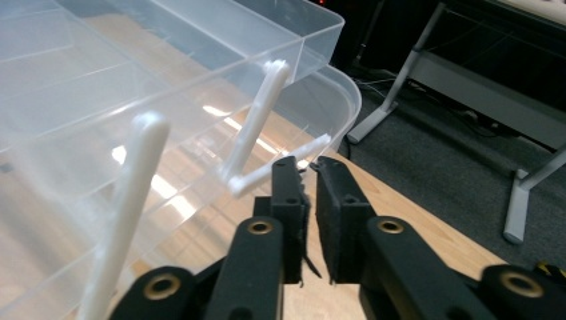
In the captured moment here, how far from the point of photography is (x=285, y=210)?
8.0 centimetres

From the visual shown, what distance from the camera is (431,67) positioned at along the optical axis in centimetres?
136.4

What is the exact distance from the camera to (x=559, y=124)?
47.10 inches

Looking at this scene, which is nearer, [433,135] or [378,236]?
[378,236]

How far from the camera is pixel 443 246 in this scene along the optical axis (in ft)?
1.026

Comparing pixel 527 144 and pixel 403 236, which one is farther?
pixel 527 144

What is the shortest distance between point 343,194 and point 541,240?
158.6cm

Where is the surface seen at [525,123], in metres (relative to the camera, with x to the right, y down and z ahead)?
(1.066, -0.161, 1.264)

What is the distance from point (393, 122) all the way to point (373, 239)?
164.6cm

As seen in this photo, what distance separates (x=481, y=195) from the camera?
4.356 feet

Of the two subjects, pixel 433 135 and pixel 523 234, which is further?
pixel 433 135

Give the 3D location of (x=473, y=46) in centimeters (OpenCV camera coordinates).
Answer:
(93.7, -56.0, 141.5)

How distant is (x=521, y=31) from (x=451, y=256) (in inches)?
27.68

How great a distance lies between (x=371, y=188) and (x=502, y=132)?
174.9cm

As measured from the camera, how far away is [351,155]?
1354 millimetres

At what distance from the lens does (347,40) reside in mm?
1676

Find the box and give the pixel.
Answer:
(134, 80)

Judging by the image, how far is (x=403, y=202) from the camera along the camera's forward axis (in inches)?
13.58
